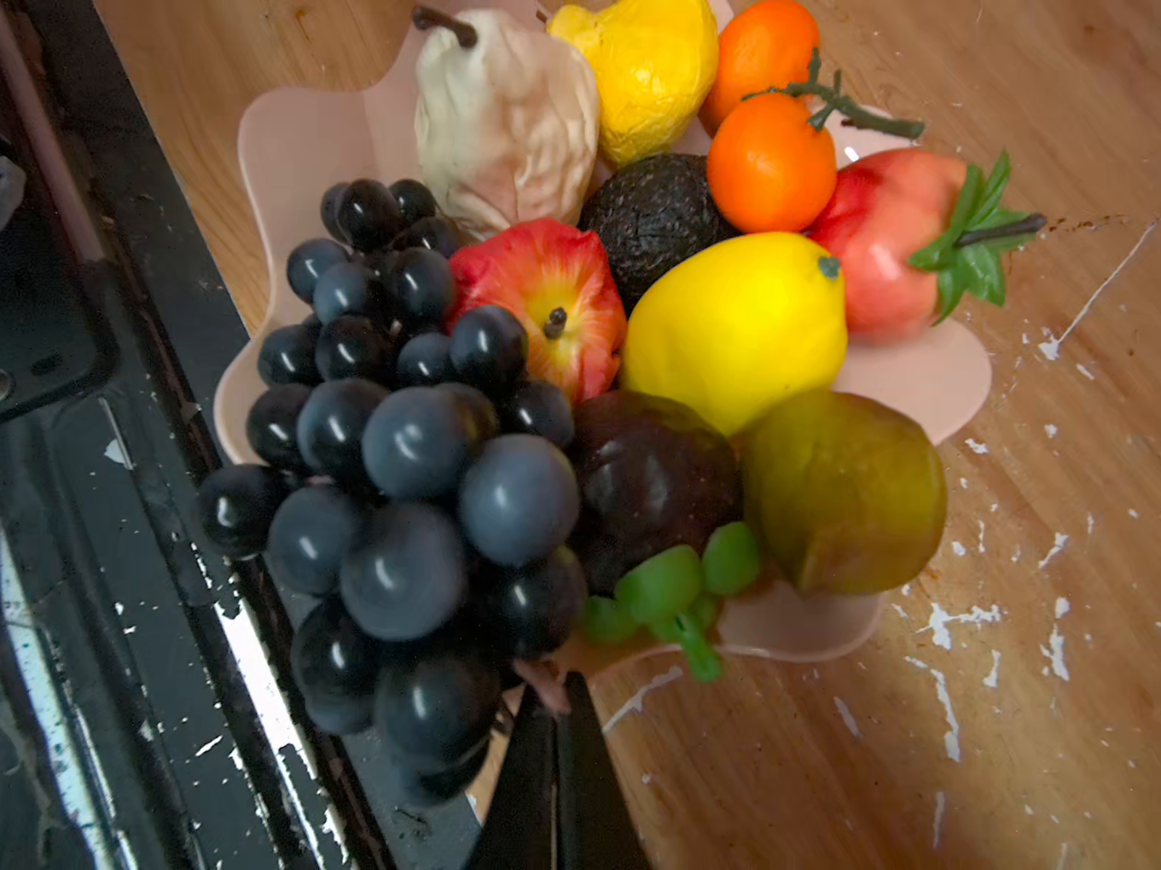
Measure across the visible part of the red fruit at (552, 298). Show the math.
Actual size ≈ 5.6 cm
Endpoints: (466, 247), (623, 340)
Size in pixels = √((623 − 466)² + (340 − 247)²) = 182 px
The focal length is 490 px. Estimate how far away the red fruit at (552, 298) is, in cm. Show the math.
Depth = focal length × actual size / size in pixels = 490 × 5.6 / 182 = 15.1 cm
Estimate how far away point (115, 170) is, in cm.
23.5
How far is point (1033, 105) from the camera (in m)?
0.31
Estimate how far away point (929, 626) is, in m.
0.21
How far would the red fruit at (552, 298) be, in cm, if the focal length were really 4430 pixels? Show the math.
Depth = focal length × actual size / size in pixels = 4430 × 5.6 / 182 = 136.3 cm
